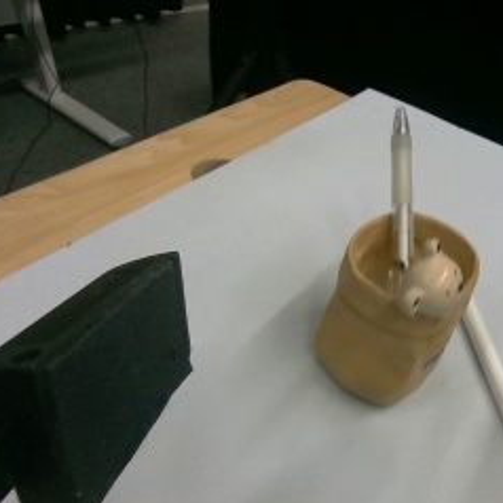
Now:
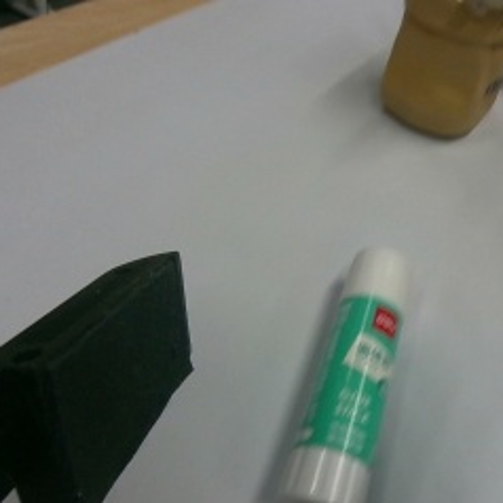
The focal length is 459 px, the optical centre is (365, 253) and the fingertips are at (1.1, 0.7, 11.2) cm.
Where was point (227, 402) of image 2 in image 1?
out of view
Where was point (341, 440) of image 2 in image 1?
out of view
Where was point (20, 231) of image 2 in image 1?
out of view
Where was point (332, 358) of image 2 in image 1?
out of view
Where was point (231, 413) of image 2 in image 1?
out of view
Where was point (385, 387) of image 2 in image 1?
out of view
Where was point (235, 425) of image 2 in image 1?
out of view
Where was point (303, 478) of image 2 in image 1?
out of view
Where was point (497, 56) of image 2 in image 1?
[434, 342]
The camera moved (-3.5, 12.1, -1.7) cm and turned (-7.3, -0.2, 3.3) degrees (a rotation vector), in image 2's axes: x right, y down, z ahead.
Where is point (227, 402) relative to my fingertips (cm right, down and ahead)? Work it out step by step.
Match in image 1: out of view, so can't triangulate
Depth ≈ 15.8 cm
Right of the camera = (x − centre x) × depth ÷ focal length = (227 − 365) × 15.8 ÷ 459 = -4.8 cm
Down from the camera = (y − centre y) × depth ÷ focal length = (402 − 253) × 15.8 ÷ 459 = 5.1 cm
From the fingertips = (right, down, depth) − fingertips = (-4.8, 5.1, 15.8) − (1.1, 0.7, 11.2) = (-5.9, 4.4, 4.6) cm
If I closed now, would that point be between the fingertips? no
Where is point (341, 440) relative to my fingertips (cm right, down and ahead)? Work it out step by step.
Match in image 1: out of view, so can't triangulate
Depth ≈ 13.1 cm
Right of the camera = (x − centre x) × depth ÷ focal length = (341 − 365) × 13.1 ÷ 459 = -0.7 cm
Down from the camera = (y − centre y) × depth ÷ focal length = (440 − 253) × 13.1 ÷ 459 = 5.3 cm
From the fingertips = (right, down, depth) − fingertips = (-0.7, 5.3, 13.1) − (1.1, 0.7, 11.2) = (-1.8, 4.6, 1.9) cm
If I closed now, would that point be between the fingertips? no
